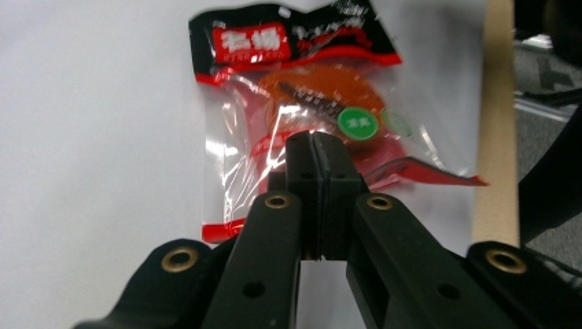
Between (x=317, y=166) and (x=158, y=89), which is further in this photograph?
(x=158, y=89)

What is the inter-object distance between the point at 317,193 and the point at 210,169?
0.250 ft

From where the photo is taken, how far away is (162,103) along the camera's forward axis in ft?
0.518

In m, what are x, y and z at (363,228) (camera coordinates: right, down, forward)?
(0.017, 0.015, 0.069)

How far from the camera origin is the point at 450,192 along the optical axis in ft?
0.485

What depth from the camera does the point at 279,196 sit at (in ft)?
0.246

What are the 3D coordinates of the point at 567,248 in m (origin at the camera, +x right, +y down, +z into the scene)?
(0.796, 0.243, 0.853)

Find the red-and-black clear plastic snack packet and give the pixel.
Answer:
(302, 103)

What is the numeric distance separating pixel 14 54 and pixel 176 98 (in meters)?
0.099

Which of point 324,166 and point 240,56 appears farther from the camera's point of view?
point 240,56

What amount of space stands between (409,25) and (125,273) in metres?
0.232

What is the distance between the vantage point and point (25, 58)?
0.549ft

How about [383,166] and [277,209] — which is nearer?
[277,209]

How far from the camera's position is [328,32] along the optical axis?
179mm

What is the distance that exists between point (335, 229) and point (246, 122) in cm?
7.7

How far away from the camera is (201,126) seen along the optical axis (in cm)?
15.3

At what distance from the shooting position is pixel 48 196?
128 mm

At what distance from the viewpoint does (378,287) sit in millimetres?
69
